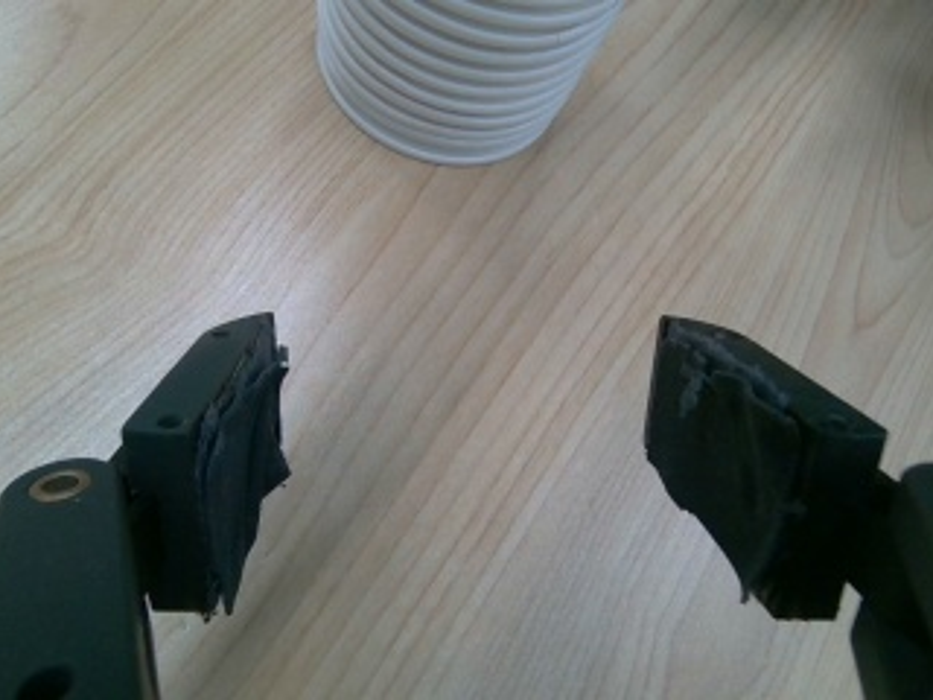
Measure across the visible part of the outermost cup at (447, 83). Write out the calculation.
Actual size ≈ 6.4 cm
Opposite edges: (328, 83), (575, 83)
Apparent size = 575 - 328 = 247 px
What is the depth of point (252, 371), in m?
0.090
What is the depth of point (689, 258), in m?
0.177
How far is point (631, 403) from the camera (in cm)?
15.9
